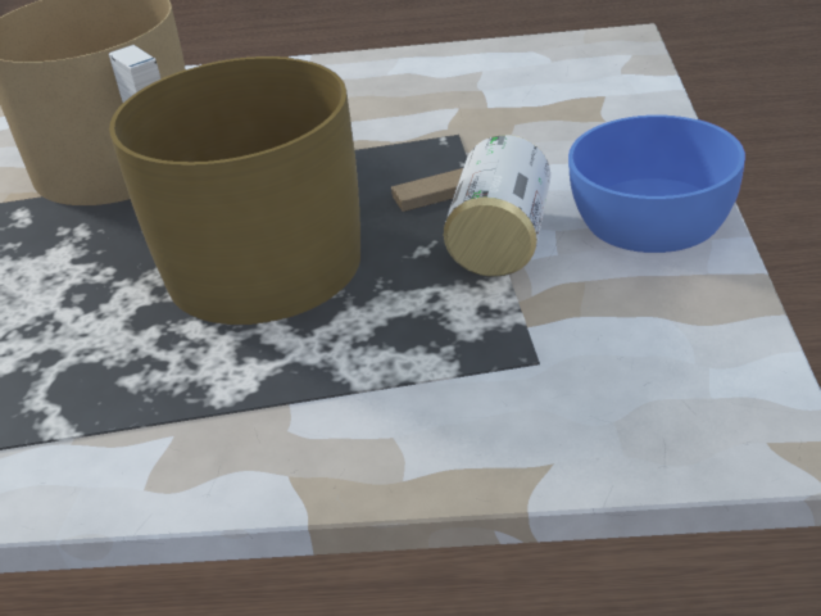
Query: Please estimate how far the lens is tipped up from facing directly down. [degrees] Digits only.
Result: 54
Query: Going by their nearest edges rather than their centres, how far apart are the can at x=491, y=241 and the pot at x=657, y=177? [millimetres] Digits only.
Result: 16
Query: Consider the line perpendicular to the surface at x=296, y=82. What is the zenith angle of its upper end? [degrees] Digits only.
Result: 90
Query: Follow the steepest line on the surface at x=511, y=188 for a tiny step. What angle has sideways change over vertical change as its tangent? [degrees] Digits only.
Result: 65
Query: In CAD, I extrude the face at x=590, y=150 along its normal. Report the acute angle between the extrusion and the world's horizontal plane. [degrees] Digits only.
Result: 5
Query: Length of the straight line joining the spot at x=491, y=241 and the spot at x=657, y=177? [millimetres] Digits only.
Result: 206
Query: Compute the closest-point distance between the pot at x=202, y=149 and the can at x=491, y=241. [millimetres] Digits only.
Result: 72
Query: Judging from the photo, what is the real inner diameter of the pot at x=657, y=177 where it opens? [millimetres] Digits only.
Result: 134
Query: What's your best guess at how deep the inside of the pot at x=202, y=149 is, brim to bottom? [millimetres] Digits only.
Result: 141
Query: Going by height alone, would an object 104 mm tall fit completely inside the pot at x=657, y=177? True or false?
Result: False
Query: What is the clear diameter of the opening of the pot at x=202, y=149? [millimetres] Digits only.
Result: 175
